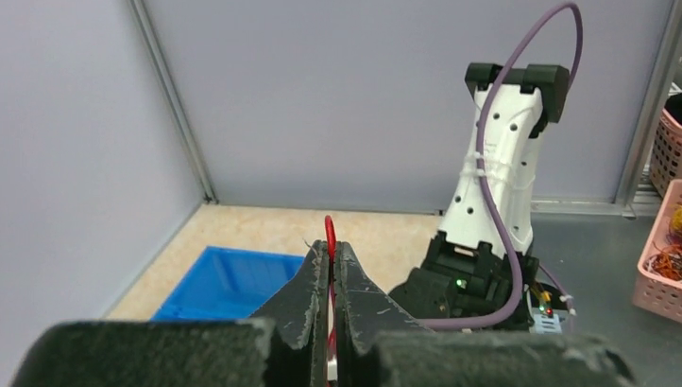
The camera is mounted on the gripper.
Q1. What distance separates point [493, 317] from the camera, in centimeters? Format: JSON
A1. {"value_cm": 36.7}

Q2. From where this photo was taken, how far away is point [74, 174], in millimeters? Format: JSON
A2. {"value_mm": 771}

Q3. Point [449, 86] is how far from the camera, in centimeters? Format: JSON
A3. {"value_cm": 82.4}

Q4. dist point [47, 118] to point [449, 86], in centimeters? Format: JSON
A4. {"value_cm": 75.7}

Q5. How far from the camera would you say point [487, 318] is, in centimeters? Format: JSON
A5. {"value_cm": 36.4}

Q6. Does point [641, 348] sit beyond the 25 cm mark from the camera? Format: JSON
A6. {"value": true}

